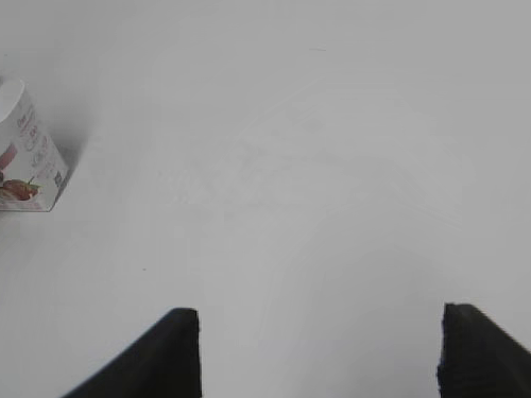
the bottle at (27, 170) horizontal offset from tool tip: 21.7 centimeters to the left
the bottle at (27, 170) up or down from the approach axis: down
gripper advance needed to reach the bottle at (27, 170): 28.6 centimeters
